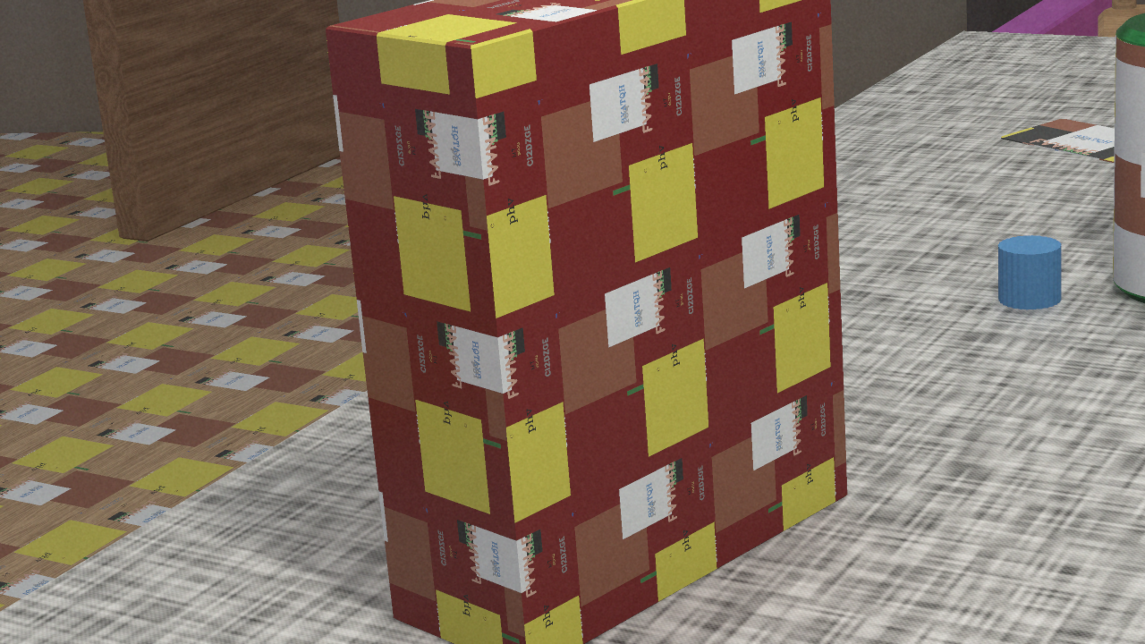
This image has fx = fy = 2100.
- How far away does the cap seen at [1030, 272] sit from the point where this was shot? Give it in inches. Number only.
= 36.7
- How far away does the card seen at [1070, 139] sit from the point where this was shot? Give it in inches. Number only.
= 47.1
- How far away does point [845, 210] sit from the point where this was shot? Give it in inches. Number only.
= 43.4
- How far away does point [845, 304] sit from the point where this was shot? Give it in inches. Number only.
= 37.9
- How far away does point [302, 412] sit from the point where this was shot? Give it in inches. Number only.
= 106.5
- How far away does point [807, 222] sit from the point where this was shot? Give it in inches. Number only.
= 28.3
